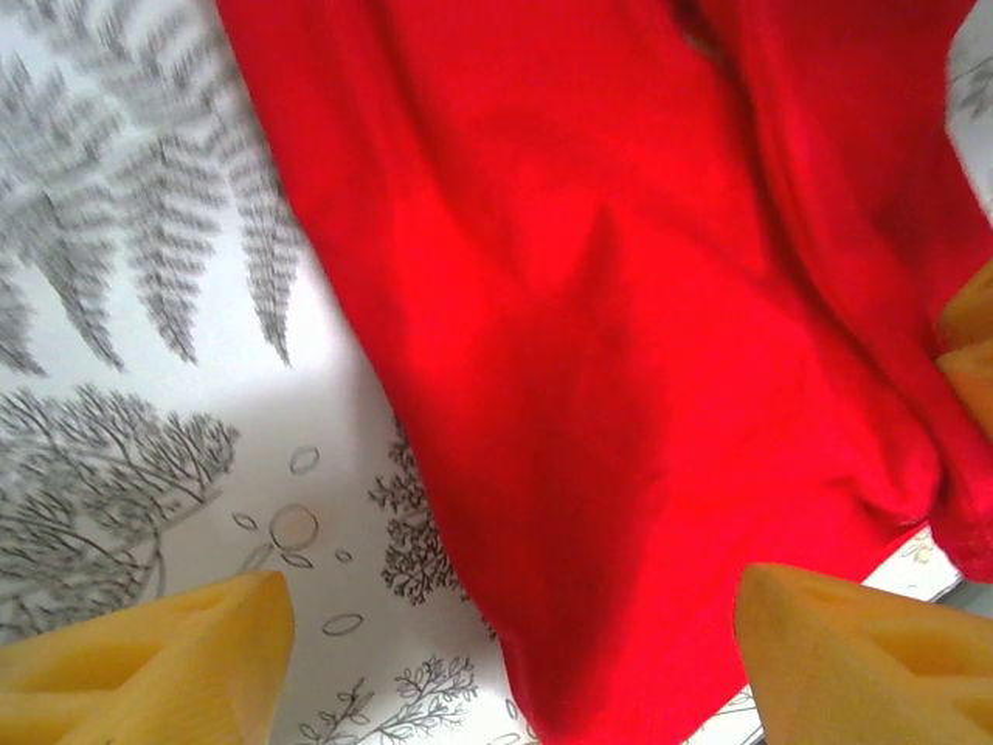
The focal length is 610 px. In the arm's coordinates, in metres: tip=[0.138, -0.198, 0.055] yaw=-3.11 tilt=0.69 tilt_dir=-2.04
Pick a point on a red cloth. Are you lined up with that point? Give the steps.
Red cloth: pixel (640, 309)
Going straight down, the gripper lands at: (460, 566)
Gap right in the image ≈ 0.033 m
Gap up in the image ≈ 0.050 m
Image right, in the arm's axes = (cos(yaw), sin(yaw)) = (cos(-3.11), sin(-3.11)) = (-1.000, -0.032)
Image up, in the arm's axes = (-sin(yaw), cos(yaw)) = (0.032, -1.000)
Move = gap right × image right + gap up × image up = 0.033 × (-1.000, -0.032) + 0.050 × (0.032, -1.000) = (-0.031, -0.051) m
Target = tip + move = (0.138, -0.198) + (-0.031, -0.051) = (0.107, -0.249) m
Length of the move = √((-0.031)² + (-0.051)²) = 0.060 m
Lined up (within 0.02 m)? 0.060 ≥ 0.02, so no
